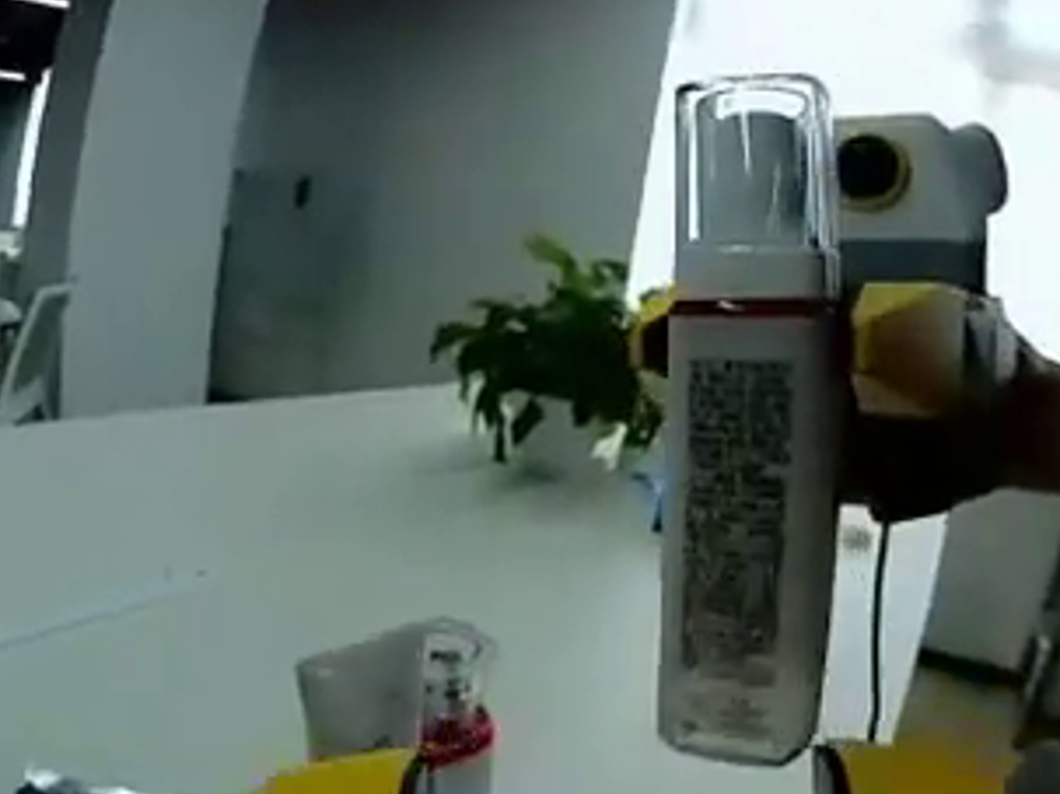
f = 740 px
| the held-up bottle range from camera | 0.122 metres |
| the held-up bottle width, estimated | 0.030 metres |
